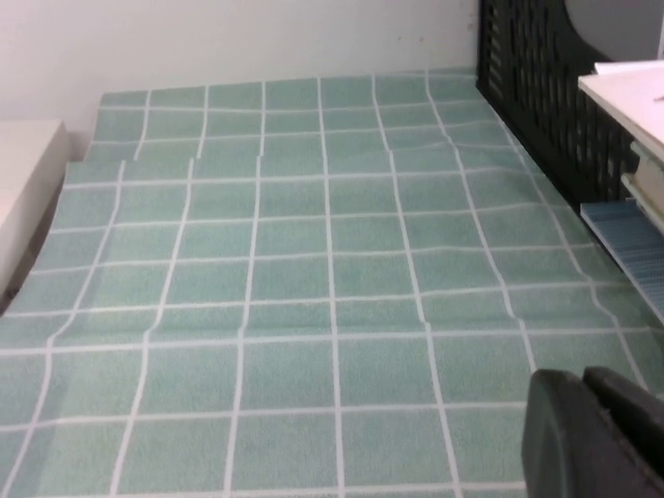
Between point (x=115, y=342) and the holder near (x=540, y=93), the one that lies farther from the camera is the holder near (x=540, y=93).
Along the camera's viewing axis, point (x=587, y=134) is 0.405 m out.
Point (x=87, y=92) appears at a camera distance of 0.582 m.
Seen from the camera, point (x=146, y=64) lies at a depth of 0.573 m.
